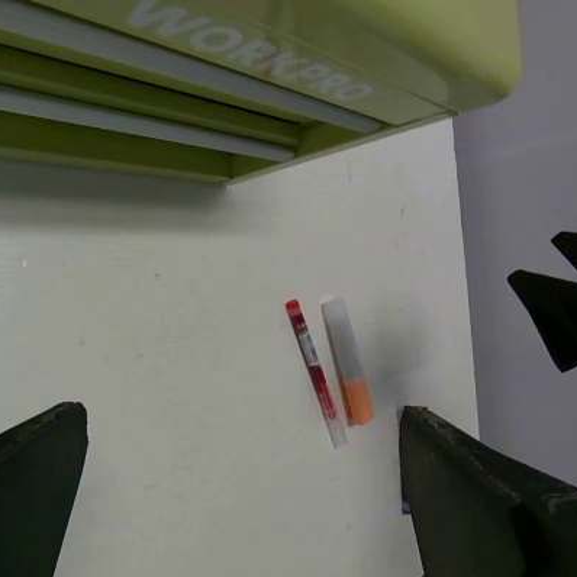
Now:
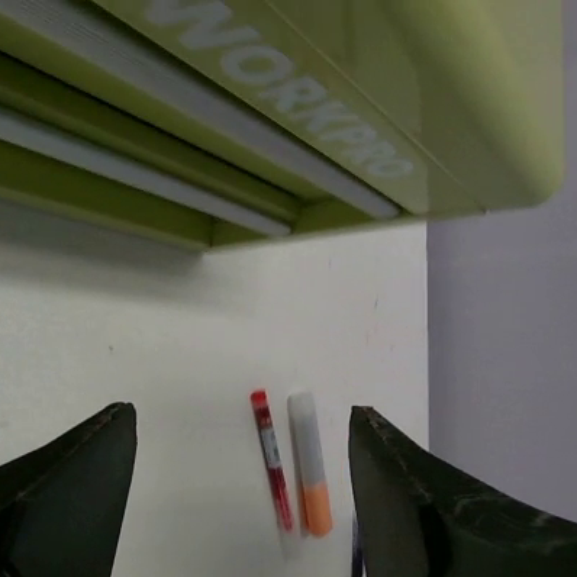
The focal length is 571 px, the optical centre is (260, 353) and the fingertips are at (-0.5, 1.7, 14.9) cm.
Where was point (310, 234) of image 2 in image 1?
[313, 154]
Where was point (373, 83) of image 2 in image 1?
[308, 35]
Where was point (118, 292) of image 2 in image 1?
[157, 227]
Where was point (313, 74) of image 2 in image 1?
[260, 38]
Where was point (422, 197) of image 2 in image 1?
[394, 110]
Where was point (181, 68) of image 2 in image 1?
[163, 49]
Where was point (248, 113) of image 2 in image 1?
[222, 70]
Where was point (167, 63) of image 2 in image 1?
[152, 47]
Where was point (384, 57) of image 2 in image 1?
[308, 17]
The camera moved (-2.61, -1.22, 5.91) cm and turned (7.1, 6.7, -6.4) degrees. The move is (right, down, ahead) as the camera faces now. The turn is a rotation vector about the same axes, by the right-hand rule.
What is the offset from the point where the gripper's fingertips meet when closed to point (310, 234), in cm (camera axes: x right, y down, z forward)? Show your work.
Match in image 1: (313, 154)
Lens distortion: small
With the camera's turn undone = (313, 154) rotated by (-7.1, -6.7, 6.4) degrees = (263, 234)
Disparity in x = 263 - 310 = -47 px
Pixels from centre = 263 - 260 = 3 px
Depth = (focal length * move right - pixels from centre * move ahead) / disparity = (571 * (-2.61) - 3 * 5.91) / (-47) = (-1490.31 - 17.73) / (-47) = -1508.04 / (-47) = 32.1 cm
Right of the camera = (x - centre x) * depth / focal length = (310 - 260) * 32.1 / 571 = 2.8 cm
Down from the camera = (y - centre y) * depth / focal length = (234 - 353) * 32.1 / 571 = -6.7 cm
From the fingertips = (right, down, depth) - fingertips = (2.8, -6.7, 32.1) - (-0.5, 1.7, 14.9) = (3.3, -8.4, 17.2) cm
Between the fingers? no
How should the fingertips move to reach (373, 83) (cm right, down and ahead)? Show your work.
Match in image 1: (308, 35)
Lens distortion: small
With the camera's turn undone = (308, 35) rotated by (-7.1, -6.7, 6.4) degrees = (269, 127)
Disparity in x = 269 - 373 = -104 px
Pixels from centre = 269 - 260 = 9 px
Depth = (focal length * move right - pixels from centre * move ahead) / disparity = (571 * (-2.61) - 9 * 5.91) / (-104) = (-1490.31 - 53.19) / (-104) = -1543.5 / (-104) = 14.8 cm
Right of the camera = (x - centre x) * depth / focal length = (373 - 260) * 14.8 / 571 = 2.9 cm
Down from the camera = (y - centre y) * depth / focal length = (83 - 353) * 14.8 / 571 = -7.0 cm
From the fingertips = (right, down, depth) - fingertips = (2.9, -7.0, 14.8) - (-0.5, 1.7, 14.9) = (3.4, -8.7, -0.1) cm
Between the fingers? no
